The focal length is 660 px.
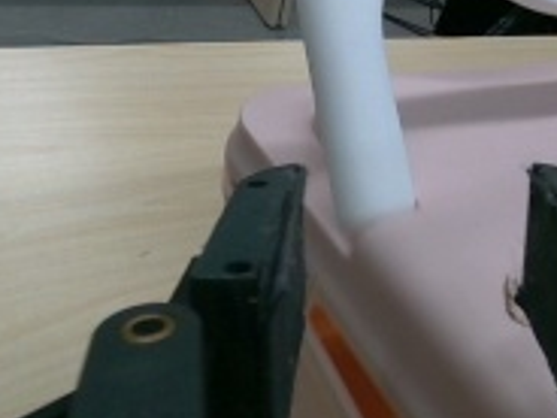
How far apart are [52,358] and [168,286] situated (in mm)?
62

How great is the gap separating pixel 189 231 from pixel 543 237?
0.290 metres

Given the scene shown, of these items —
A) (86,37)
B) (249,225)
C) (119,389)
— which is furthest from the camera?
(86,37)

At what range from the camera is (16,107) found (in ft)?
1.367

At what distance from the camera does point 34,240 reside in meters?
0.343

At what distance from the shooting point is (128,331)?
0.227ft

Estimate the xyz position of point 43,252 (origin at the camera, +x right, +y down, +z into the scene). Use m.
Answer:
(-0.112, 0.021, 0.339)

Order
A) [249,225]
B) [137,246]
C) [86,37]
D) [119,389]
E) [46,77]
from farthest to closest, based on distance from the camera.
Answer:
[86,37] → [46,77] → [137,246] → [249,225] → [119,389]

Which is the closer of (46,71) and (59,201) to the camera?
(59,201)

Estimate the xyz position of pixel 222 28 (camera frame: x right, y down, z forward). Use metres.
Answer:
(-0.149, -0.496, 1.817)

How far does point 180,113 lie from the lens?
44.3 centimetres

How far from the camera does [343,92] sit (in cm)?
15.2

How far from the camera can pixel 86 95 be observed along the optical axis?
0.438m

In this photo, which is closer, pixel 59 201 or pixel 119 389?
pixel 119 389

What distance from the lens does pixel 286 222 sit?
0.281 feet

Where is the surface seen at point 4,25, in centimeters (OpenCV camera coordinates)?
(-64.7, -44.0, 164.0)

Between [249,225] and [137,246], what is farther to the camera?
[137,246]

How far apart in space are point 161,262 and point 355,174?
0.215 metres

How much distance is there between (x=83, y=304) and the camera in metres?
0.320

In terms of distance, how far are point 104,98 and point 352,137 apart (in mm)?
324

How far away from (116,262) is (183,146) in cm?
10.2

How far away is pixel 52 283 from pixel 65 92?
158mm

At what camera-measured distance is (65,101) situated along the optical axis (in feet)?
1.411
